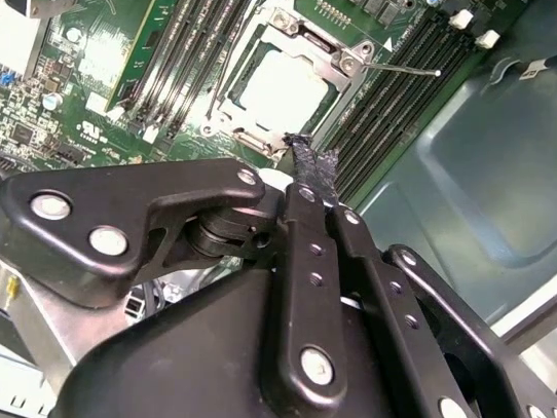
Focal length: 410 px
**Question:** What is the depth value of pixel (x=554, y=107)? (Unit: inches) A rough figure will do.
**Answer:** Close to 7 inches.

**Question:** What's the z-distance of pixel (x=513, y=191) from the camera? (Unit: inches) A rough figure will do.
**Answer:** 7 inches.

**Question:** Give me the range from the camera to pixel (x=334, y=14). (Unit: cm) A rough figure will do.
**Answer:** Estimated at 23 centimeters.

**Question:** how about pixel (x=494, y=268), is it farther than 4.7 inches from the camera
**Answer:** yes

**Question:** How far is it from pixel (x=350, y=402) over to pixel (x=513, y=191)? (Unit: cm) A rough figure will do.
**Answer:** About 15 centimeters.

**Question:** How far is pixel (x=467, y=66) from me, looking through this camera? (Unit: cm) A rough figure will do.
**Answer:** 24 centimeters, roughly.

